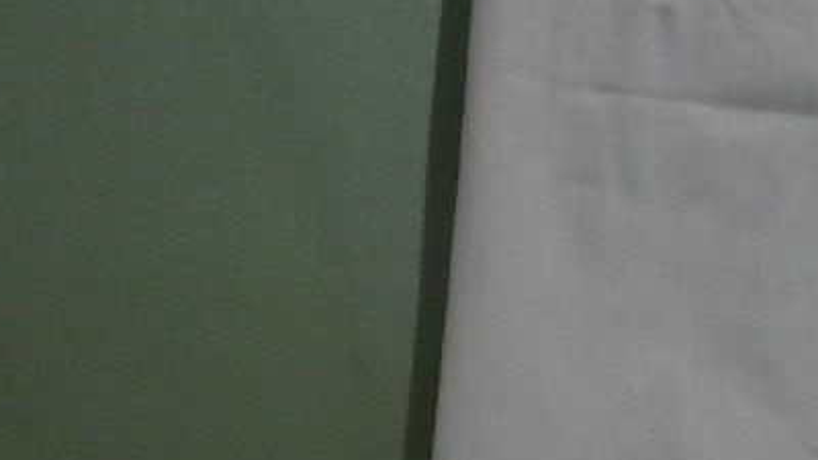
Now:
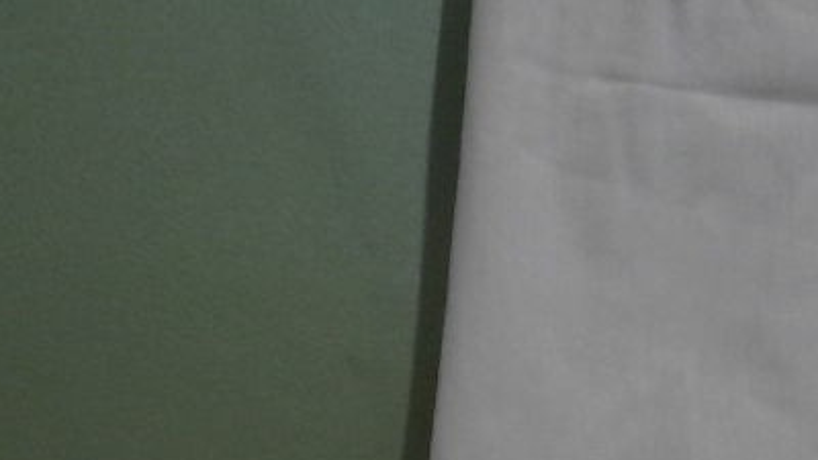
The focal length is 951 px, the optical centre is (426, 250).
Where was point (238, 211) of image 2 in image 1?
[243, 216]
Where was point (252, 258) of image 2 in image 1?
[256, 262]
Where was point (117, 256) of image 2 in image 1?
[126, 260]
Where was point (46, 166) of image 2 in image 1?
[57, 173]
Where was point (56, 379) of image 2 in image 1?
[66, 378]
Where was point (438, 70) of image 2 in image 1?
[437, 80]
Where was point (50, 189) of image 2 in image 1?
[61, 194]
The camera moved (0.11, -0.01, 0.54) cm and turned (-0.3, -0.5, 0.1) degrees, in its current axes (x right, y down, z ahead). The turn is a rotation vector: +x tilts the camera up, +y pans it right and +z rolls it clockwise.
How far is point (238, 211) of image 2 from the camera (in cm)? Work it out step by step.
Same point in image 1: (243, 216)
Lens distortion: small
With the camera's turn undone = (243, 216) rotated by (0.3, 0.5, -0.1) degrees = (251, 211)
Parallax in x = 251 - 238 = 13 px
Pixels from centre = 251 - 426 = -175 px
Depth = (focal length * move right - pixels from centre * move ahead) / parallax = (951 * 0.11 - (-175) * 0.54) / 13 = (104.61 - (-94.5)) / 13 = 199.11 / 13 = 15.3 cm
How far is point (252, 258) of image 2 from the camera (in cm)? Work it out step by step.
Same point in image 1: (256, 262)
Lens distortion: small
With the camera's turn undone = (256, 262) rotated by (0.3, 0.5, -0.1) degrees = (265, 257)
Parallax in x = 265 - 252 = 13 px
Pixels from centre = 265 - 426 = -161 px
Depth = (focal length * move right - pixels from centre * move ahead) / parallax = (951 * 0.11 - (-161) * 0.54) / 13 = (104.61 - (-86.94)) / 13 = 191.55 / 13 = 14.7 cm
